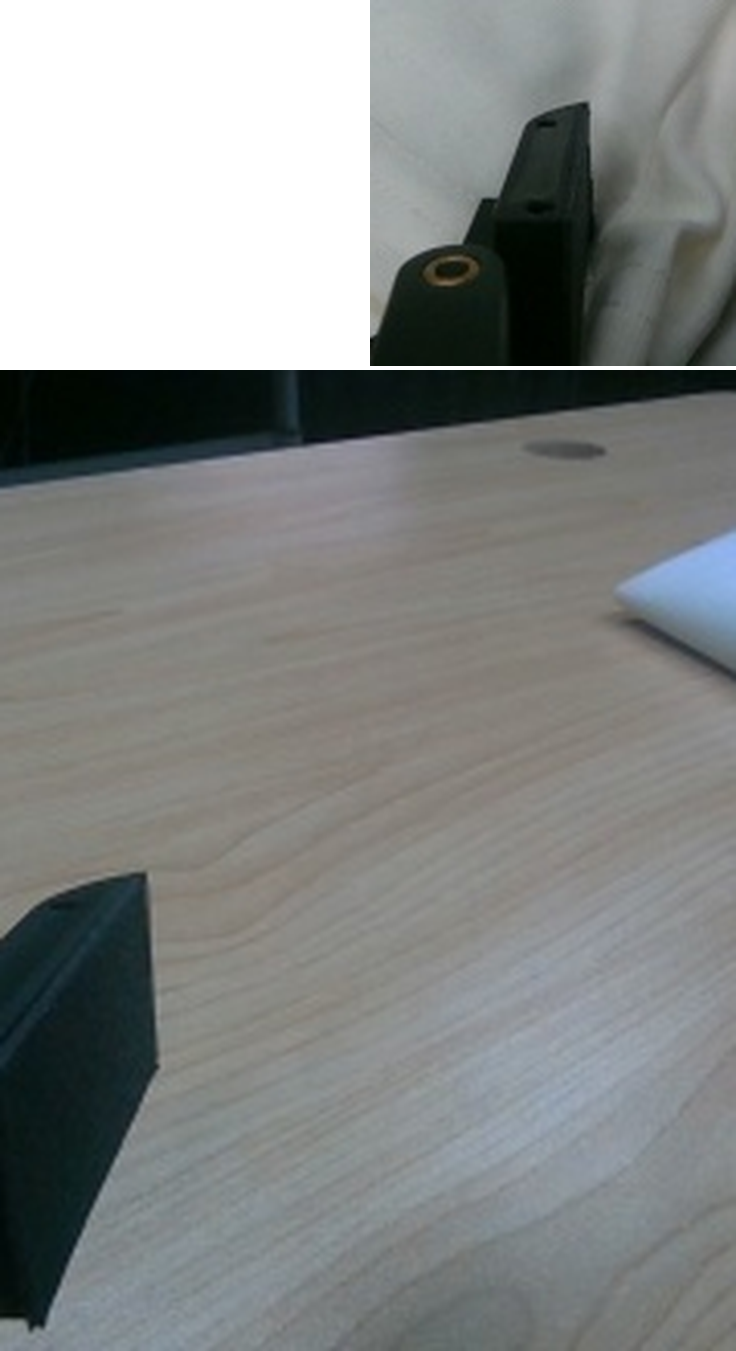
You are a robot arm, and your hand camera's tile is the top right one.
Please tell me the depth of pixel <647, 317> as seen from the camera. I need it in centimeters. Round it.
Around 9 cm.
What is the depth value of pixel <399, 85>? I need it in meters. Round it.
Around 0.11 m.
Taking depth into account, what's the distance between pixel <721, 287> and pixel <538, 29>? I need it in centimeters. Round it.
Around 5 cm.
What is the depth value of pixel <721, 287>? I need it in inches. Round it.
Around 4 in.
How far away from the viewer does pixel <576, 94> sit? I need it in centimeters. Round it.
Around 11 cm.
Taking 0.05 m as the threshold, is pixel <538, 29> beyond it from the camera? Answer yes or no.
Yes.
